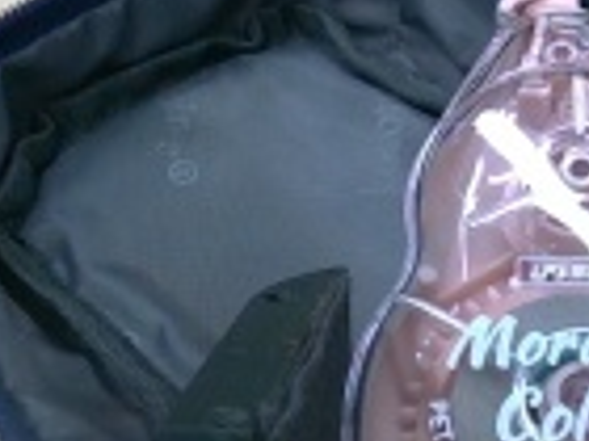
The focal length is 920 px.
Quick one: depth of the spot at (115,350) in millimetres?
181 millimetres
Quick one: depth of the pink correction tape dispenser located at (582,384) in millimetres?
82 millimetres
Quick one: depth of the spot at (65,23) in millimetres?
209 millimetres
